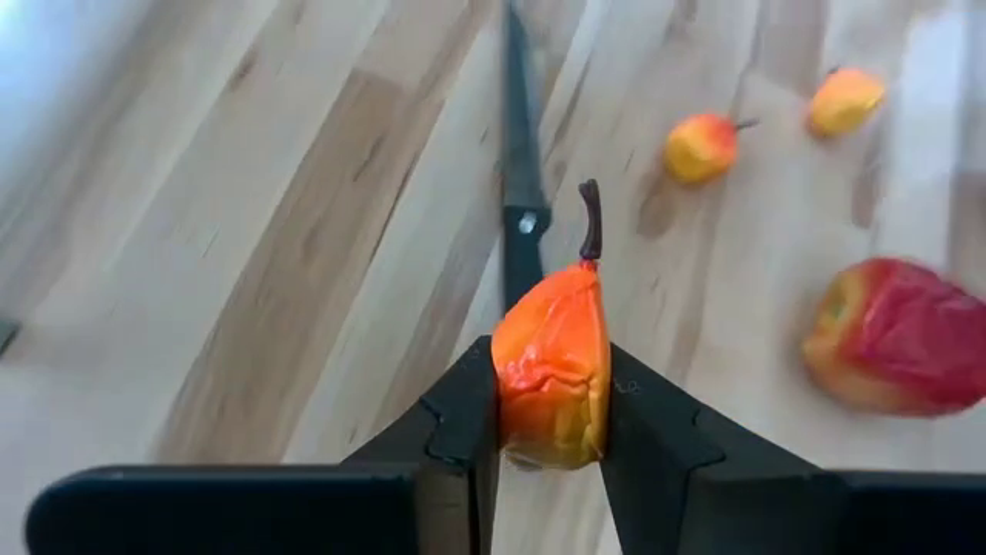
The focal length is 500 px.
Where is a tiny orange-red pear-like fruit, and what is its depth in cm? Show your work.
Position in the image: (549, 336)
Edges: (499, 324), (604, 324)
Size in the image = 604 - 499 = 105 px
Physical size ~ 1.9 cm
Distance = focal length * physical size / size in the image = 500 * 1.9 / 105 = 9.0 cm
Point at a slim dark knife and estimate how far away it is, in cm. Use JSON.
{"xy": [526, 202], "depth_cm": 21.5}
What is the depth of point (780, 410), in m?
0.219
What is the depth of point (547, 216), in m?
0.217
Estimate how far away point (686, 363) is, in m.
0.217
